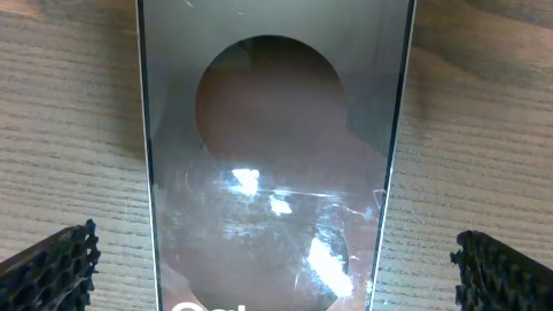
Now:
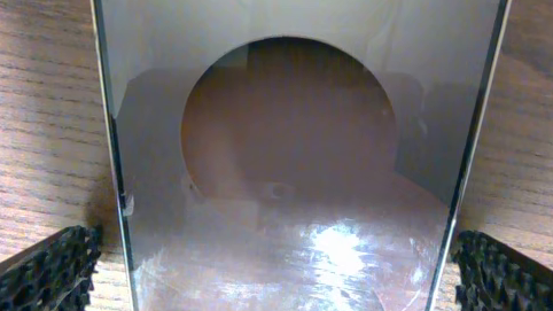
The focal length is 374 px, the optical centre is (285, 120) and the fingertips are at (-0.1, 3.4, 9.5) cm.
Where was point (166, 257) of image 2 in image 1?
[181, 203]
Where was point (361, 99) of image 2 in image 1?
[323, 81]
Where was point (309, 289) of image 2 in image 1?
[288, 227]
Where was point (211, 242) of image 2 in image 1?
[215, 193]
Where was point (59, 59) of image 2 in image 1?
[107, 55]
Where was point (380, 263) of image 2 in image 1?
[340, 203]
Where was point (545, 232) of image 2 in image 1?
[465, 183]
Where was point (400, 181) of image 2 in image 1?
[351, 138]
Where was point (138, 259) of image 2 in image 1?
[159, 205]
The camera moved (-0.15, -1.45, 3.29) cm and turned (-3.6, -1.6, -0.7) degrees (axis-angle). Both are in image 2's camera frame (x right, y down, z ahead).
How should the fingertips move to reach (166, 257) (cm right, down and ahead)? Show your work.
Same point in image 1: (181, 203)
Lens distortion: small
Corrected for the turn = (181, 203) rotated by (3.6, 1.6, 0.7) degrees = (192, 177)
Shift in y = 177 - 257 = -80 px
Pixels from centre = 177 - 120 = 57 px
Depth = (focal length * move down - pixels from centre * move ahead) / shift = (374 * (-1.45) - 57 * 3.29) / (-80) = (-542.3 - 187.53) / (-80) = -729.83 / (-80) = 9.1 cm
Right of the camera = (x - centre x) * depth / focal length = (166 - 285) * 9.1 / 374 = -2.9 cm
Down from the camera = (y - centre y) * depth / focal length = (257 - 120) * 9.1 / 374 = 3.3 cm
From the fingertips = (right, down, depth) - fingertips = (-2.9, 3.3, 9.1) - (-0.1, 3.4, 9.5) = (-2.8, -0.1, -0.4) cm
Would closing now pinch that exact spot? maybe
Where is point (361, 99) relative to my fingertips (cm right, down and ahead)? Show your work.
Same point in image 1: (323, 81)
Lens distortion: small
Corrected for the turn = (323, 81) rotated by (3.6, 1.6, 0.7) degrees = (335, 57)
Shift in y = 57 - 99 = -42 px
Pixels from centre = 57 - 120 = -63 px
Depth = (focal length * move down - pixels from centre * move ahead) / shift = (374 * (-1.45) - (-63) * 3.29) / (-42) = (-542.3 - (-207.27)) / (-42) = -335.03 / (-42) = 8.0 cm
Right of the camera = (x - centre x) * depth / focal length = (361 - 285) * 8.0 / 374 = 1.6 cm
Down from the camera = (y - centre y) * depth / focal length = (99 - 120) * 8.0 / 374 = -0.4 cm
From the fingertips = (right, down, depth) - fingertips = (1.6, -0.4, 8.0) - (-0.1, 3.4, 9.5) = (1.7, -3.8, -1.5) cm
Would closing now pinch that exact spot? no
